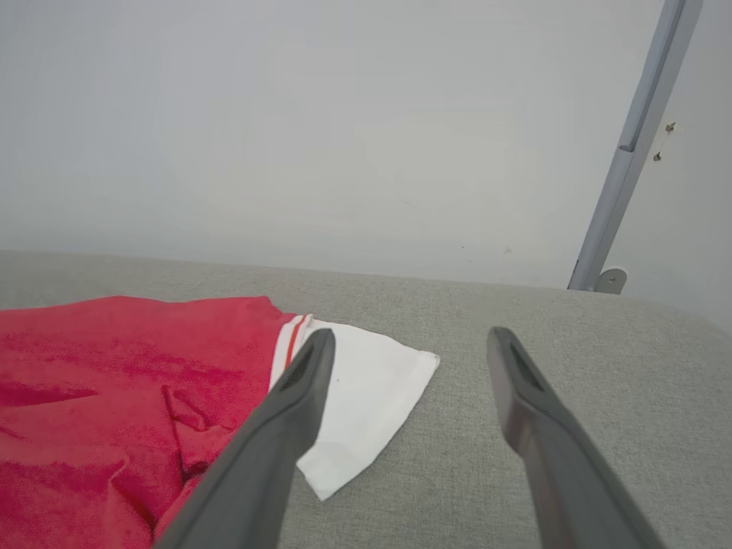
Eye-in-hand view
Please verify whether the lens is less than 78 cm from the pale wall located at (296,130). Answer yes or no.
yes
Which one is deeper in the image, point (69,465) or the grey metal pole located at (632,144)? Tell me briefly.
The farther one is the grey metal pole located at (632,144).
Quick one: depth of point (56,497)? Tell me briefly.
Approximately 21.1 cm.
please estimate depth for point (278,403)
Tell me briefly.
Looks like 8.0 cm.
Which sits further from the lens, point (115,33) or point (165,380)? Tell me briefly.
Looks like point (115,33).
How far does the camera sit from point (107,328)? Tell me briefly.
Estimated at 30.5 cm.
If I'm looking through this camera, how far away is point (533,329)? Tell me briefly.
Somewhere near 33.4 cm.
